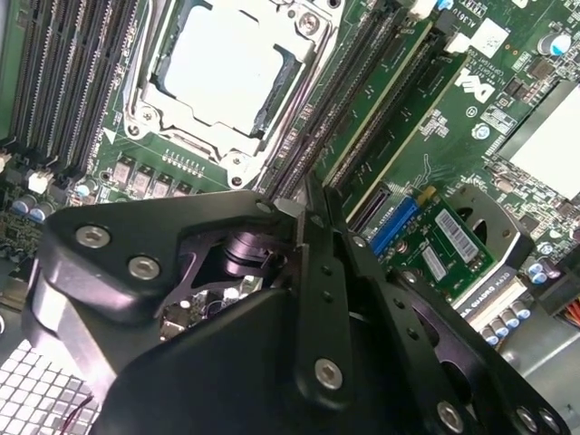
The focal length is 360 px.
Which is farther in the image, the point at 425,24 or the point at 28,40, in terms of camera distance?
the point at 28,40

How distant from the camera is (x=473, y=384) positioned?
92 mm

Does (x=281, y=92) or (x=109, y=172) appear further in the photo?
(x=109, y=172)

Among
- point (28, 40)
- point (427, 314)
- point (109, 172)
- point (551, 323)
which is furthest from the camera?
point (551, 323)

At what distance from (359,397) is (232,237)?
5.8cm

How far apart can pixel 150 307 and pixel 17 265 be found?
181 millimetres

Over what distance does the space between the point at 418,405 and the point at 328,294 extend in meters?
0.03

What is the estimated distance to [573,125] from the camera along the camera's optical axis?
0.536 ft

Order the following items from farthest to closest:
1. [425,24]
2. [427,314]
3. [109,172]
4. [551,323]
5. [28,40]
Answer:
[551,323]
[109,172]
[28,40]
[425,24]
[427,314]

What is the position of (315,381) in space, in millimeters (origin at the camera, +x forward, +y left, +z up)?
(61, -5, -28)

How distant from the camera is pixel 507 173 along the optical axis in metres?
0.18

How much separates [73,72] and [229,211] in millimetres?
116

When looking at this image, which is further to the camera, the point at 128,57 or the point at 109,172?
the point at 109,172

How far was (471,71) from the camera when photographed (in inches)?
6.35

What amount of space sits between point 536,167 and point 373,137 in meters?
0.08

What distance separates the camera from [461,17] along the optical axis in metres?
0.15

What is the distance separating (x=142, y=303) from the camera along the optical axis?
0.218ft

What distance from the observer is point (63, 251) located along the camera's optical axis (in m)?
0.07

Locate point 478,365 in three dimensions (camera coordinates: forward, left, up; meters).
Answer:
(0.093, -0.050, -0.039)

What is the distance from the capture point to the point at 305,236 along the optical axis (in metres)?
0.11

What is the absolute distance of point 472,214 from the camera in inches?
5.96

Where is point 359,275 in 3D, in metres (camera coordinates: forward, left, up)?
(0.107, -0.021, -0.018)

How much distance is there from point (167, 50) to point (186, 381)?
0.462 feet
